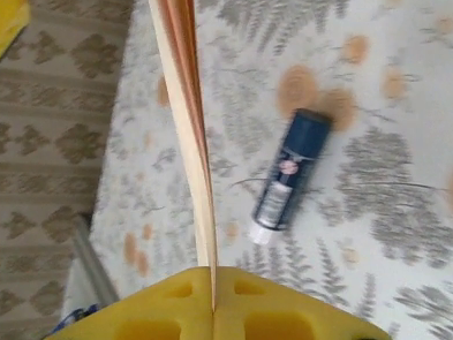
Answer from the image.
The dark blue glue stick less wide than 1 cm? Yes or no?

No.

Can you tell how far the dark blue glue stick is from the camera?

Roughly 28.5 cm.

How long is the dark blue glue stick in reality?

Roughly 9.9 cm.

